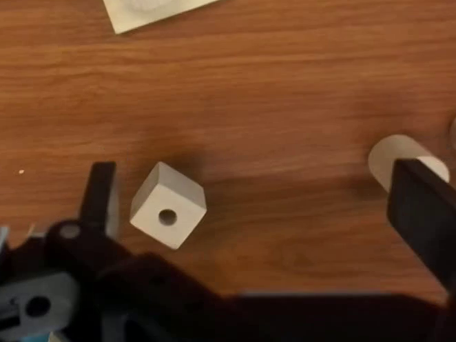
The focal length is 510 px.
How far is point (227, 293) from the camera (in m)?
0.304
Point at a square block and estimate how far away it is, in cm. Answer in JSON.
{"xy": [169, 207], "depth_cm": 25.1}
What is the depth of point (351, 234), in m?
0.287
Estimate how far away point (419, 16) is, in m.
0.248
